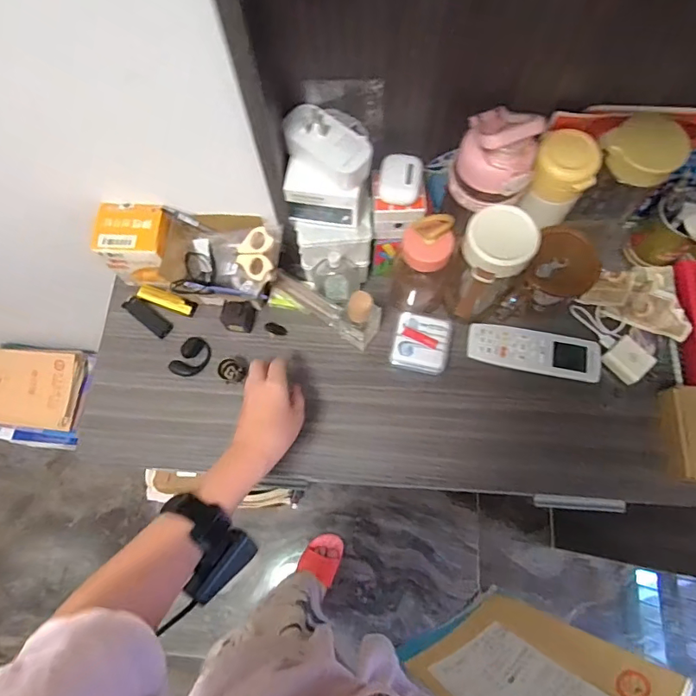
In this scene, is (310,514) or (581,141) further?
(310,514)

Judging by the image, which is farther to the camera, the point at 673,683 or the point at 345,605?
the point at 345,605

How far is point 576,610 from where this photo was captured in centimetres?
119.8

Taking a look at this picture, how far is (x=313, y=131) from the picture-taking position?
48.0 centimetres

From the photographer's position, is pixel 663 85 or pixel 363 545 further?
pixel 363 545

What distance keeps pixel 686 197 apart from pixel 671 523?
1.970 ft

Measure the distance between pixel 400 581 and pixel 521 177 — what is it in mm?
1061

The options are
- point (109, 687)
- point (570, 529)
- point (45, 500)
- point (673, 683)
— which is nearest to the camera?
point (109, 687)

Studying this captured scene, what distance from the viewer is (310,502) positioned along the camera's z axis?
1.278 meters

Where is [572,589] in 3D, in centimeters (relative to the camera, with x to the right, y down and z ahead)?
(55.9, 60.1, 121.4)

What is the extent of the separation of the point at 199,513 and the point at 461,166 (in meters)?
0.405

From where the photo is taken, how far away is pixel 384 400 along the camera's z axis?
601 millimetres

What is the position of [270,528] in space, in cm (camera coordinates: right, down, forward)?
(-20.1, 46.7, 125.0)

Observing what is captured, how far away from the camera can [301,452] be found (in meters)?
0.595

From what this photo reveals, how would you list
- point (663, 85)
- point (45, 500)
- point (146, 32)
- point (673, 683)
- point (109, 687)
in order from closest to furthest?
point (109, 687) < point (663, 85) < point (673, 683) < point (146, 32) < point (45, 500)

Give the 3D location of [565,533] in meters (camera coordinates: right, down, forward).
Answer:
(0.525, 0.449, 1.181)

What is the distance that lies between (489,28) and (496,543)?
3.904 feet

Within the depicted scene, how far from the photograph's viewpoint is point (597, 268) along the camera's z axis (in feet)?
1.773

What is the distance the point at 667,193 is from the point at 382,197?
13.05 inches

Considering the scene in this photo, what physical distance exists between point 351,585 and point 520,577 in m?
0.428

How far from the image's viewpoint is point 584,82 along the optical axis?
458 millimetres

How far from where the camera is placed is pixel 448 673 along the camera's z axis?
0.603 m

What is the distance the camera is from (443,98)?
0.480 m
